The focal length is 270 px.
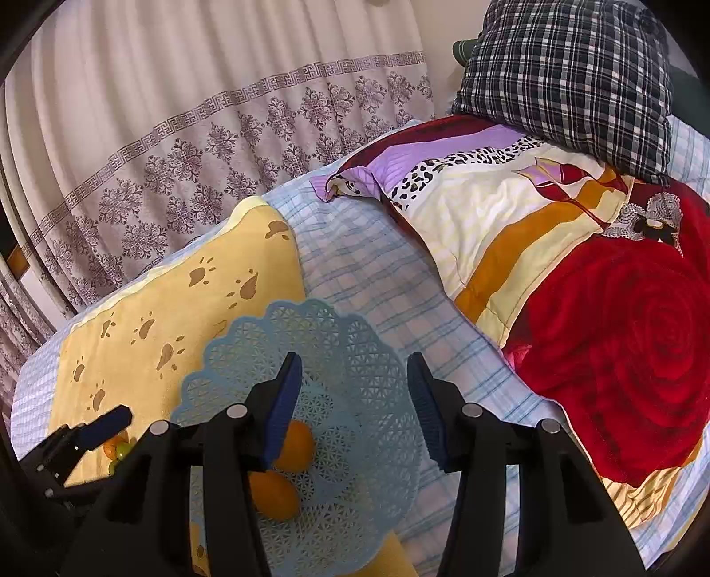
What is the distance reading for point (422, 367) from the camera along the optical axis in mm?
106

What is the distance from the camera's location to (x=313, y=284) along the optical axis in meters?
0.323

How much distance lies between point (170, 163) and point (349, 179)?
590 mm

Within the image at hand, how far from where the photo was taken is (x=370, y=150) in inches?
14.25

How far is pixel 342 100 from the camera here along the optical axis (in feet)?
2.354

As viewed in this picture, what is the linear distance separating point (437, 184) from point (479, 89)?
0.310m

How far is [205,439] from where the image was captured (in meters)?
0.061

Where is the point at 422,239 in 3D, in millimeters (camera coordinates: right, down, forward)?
(66, -49, 248)

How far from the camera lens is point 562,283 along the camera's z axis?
0.517ft

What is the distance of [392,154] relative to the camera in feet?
1.035

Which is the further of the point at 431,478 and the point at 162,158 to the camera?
the point at 162,158

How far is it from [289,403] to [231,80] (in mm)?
842

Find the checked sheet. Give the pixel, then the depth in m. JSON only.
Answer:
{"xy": [356, 265], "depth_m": 0.331}

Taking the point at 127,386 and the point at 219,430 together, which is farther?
the point at 127,386

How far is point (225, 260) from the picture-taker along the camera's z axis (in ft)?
1.336

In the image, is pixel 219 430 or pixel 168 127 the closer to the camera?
pixel 219 430

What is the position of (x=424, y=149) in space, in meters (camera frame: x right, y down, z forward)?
(0.097, -0.190, 0.321)

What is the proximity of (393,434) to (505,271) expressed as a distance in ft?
0.505
